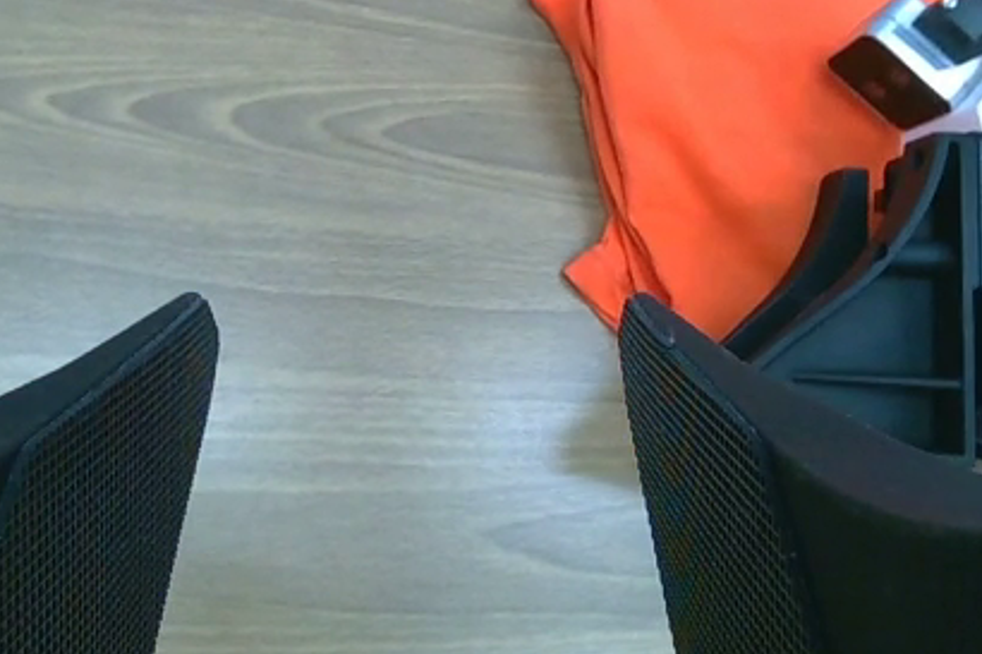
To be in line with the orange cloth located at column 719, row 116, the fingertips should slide 10.8 centimeters to the right.
